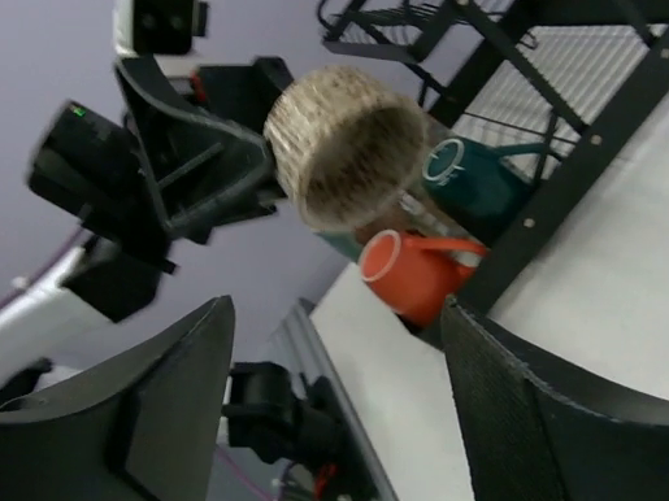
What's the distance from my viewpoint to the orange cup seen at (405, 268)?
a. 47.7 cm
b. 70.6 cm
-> a
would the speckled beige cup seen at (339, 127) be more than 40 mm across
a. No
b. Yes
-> b
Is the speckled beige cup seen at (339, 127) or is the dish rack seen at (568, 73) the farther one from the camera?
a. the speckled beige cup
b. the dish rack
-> b
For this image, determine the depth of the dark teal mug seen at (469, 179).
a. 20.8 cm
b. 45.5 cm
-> b
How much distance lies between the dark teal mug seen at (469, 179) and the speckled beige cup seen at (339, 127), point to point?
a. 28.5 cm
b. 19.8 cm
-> a
